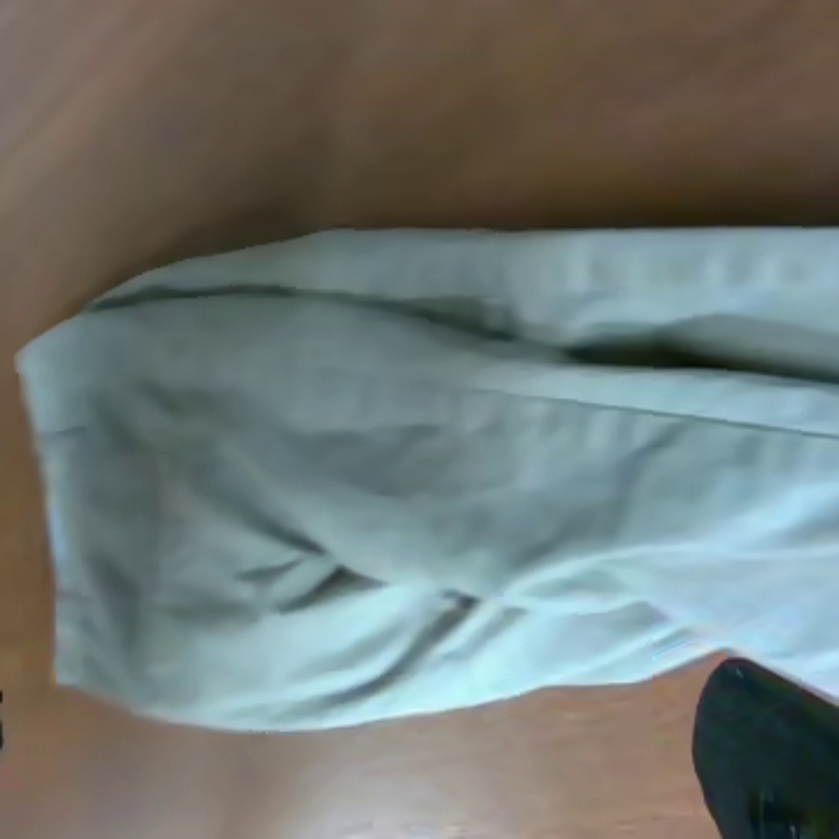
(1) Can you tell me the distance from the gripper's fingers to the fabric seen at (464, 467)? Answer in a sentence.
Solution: Measured at the fingertips, my distance to the fabric seen at (464, 467) is 9.5 in.
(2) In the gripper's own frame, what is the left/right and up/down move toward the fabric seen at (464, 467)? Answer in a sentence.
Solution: It's 2.0 in right and 3.4 in down in the gripper's frame.
